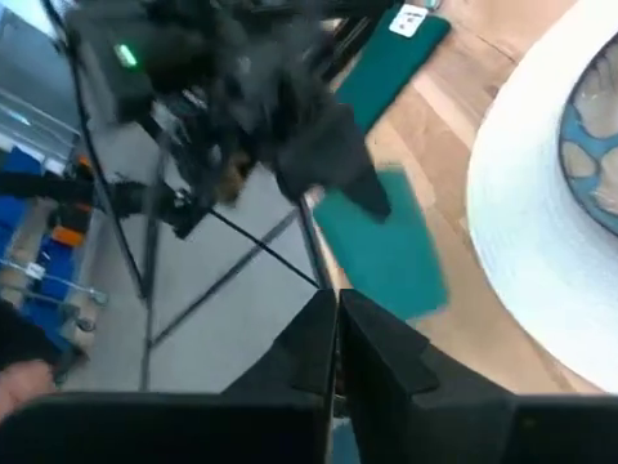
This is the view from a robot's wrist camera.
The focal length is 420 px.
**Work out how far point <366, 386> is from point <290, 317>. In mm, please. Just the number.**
1625

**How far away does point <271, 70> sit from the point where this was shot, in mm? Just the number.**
205

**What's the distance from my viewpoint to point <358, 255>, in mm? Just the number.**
290

